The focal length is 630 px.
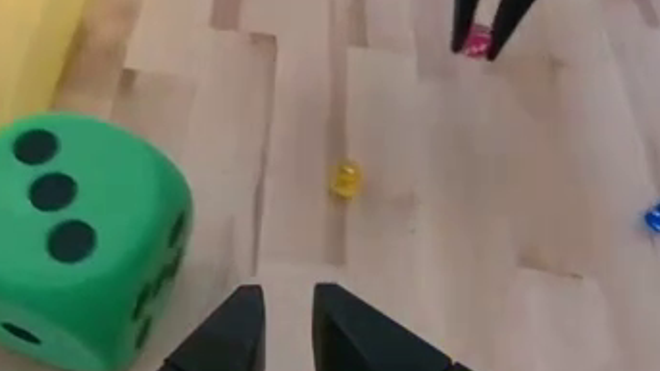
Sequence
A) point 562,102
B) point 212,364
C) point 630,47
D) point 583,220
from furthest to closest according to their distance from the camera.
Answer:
point 630,47
point 562,102
point 583,220
point 212,364

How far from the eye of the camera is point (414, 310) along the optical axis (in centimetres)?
29.9

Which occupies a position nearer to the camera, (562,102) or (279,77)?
(279,77)

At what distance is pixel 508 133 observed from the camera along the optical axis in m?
0.377

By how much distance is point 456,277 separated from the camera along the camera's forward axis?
0.314 m

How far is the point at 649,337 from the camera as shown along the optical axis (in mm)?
319

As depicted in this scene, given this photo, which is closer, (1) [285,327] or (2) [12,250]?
(2) [12,250]

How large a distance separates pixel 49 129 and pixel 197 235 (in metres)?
0.098

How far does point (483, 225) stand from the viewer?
1.101ft

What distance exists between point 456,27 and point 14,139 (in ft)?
0.736

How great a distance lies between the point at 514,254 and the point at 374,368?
0.879 ft

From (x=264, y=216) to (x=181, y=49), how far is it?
122mm

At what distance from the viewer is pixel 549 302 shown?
0.318 metres

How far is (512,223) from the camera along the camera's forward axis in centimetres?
34.0

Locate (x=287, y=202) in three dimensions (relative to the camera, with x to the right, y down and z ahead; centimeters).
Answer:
(-2.2, 0.9, 31.7)

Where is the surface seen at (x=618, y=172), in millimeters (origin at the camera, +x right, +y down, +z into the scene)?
(159, -7, 377)

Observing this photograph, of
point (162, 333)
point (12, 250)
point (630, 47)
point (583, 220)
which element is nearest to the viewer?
point (12, 250)

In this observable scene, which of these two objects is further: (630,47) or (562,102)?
(630,47)

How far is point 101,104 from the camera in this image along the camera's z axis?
1.069 ft

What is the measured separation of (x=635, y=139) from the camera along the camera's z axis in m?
0.395

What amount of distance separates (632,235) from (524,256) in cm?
6.6

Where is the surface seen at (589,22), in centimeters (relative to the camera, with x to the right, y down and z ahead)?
(17.2, -11.0, 45.2)

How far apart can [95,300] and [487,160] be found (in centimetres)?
23.9
